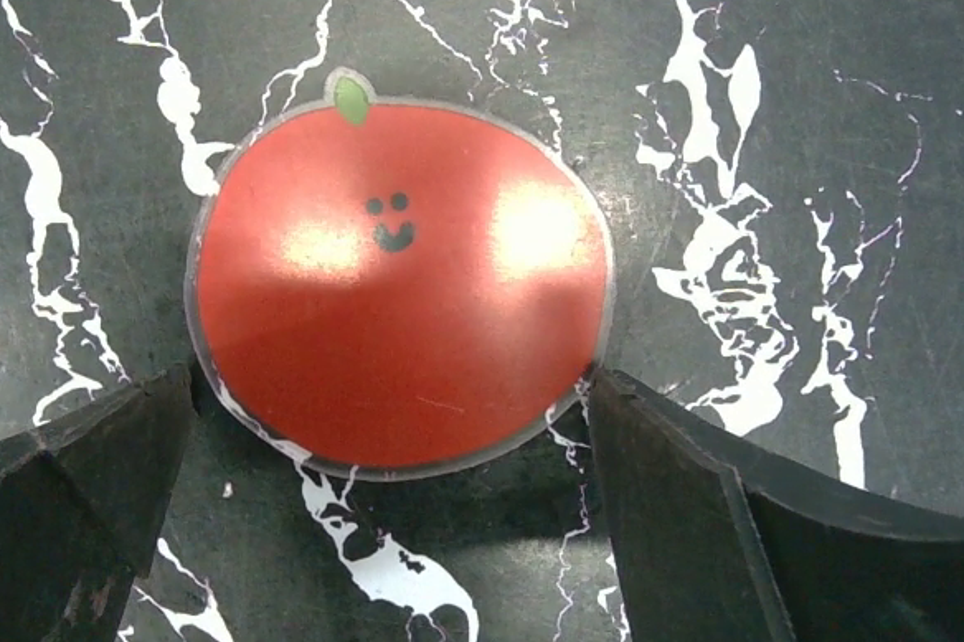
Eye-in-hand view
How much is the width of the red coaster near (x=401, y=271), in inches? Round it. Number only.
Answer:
3
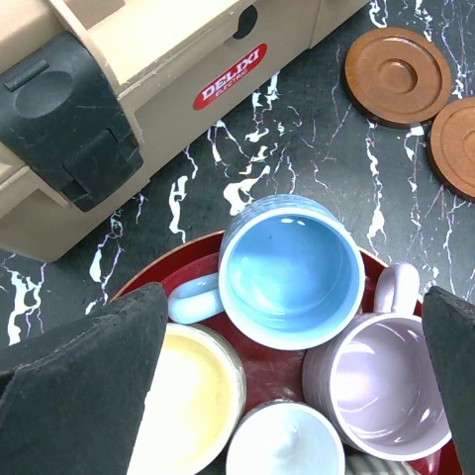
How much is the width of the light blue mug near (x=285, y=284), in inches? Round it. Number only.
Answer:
4
